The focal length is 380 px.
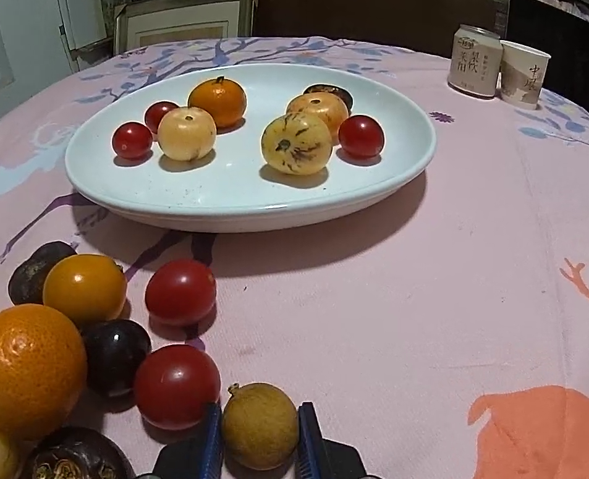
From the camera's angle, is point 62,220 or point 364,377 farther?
point 62,220

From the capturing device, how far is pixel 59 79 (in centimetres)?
126.7

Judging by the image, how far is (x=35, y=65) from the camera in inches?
44.86

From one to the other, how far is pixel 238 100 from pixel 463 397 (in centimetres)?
25.3

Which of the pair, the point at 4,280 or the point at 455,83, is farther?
the point at 455,83

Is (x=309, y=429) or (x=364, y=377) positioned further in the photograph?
(x=364, y=377)

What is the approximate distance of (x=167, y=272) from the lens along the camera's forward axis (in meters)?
0.152

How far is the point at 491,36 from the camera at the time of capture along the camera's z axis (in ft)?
1.267

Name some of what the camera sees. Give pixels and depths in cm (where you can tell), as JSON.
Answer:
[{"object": "small brown round fruit", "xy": [259, 433], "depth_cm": 10.0}, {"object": "white oval plate", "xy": [233, 200]}, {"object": "paper cup", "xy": [524, 73], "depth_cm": 39.4}, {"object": "can", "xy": [476, 58], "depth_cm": 40.1}]

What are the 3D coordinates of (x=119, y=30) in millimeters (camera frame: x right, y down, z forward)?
(-718, -965, 1371)

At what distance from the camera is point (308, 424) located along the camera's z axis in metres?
0.101

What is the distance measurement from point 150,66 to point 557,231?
1.853 ft

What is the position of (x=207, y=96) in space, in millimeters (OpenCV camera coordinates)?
(-63, -112, 275)

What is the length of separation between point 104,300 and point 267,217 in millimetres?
78

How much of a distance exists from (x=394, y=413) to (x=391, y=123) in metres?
0.223

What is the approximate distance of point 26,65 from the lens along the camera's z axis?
1099 millimetres

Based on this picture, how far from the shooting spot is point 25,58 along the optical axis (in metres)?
1.082

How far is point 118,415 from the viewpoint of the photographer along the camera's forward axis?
4.92 inches
